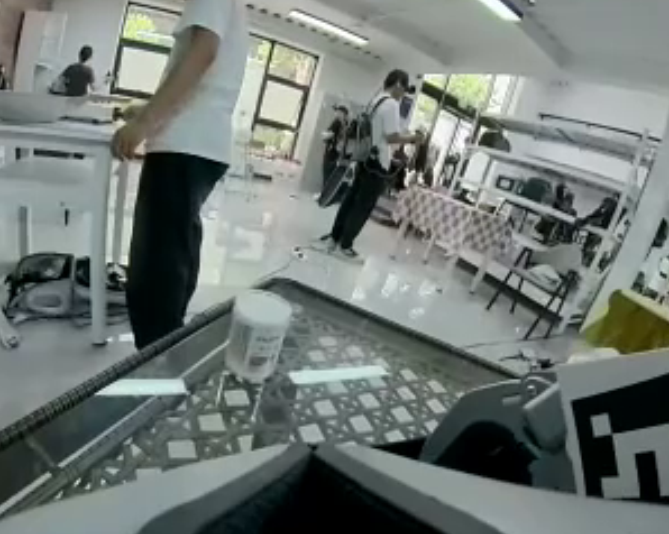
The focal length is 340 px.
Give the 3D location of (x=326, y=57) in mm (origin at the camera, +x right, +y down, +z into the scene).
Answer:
(-79, -3378, 4997)

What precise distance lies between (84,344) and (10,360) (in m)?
0.282

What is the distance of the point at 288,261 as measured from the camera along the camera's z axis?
2495 mm

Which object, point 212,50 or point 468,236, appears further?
point 468,236

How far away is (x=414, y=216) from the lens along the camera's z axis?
3.269 metres

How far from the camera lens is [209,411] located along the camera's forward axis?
278 mm

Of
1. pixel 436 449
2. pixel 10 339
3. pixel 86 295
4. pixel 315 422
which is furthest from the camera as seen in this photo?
pixel 86 295

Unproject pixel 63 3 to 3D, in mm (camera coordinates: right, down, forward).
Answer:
(-3686, -3806, 3221)

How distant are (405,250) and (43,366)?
362.9 centimetres

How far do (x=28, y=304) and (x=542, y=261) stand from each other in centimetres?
341.4

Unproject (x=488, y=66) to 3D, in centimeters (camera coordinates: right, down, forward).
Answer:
(217.9, -280.6, 422.5)

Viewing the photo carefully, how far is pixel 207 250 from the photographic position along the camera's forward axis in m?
2.270

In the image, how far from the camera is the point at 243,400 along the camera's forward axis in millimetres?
305

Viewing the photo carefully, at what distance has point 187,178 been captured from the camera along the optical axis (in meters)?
0.886

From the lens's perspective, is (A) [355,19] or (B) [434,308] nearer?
(B) [434,308]

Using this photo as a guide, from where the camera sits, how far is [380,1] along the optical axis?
360.8cm

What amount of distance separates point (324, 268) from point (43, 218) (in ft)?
7.178

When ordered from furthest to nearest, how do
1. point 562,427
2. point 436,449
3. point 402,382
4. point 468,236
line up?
point 468,236, point 402,382, point 436,449, point 562,427

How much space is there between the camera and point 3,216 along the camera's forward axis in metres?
1.761

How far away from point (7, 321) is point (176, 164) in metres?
0.935

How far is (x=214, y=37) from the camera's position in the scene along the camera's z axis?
0.770m

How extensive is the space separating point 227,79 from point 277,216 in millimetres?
2815
